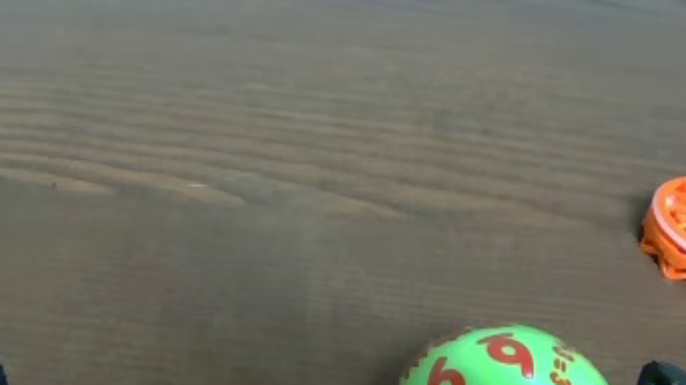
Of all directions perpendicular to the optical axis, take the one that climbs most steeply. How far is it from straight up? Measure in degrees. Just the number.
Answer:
44
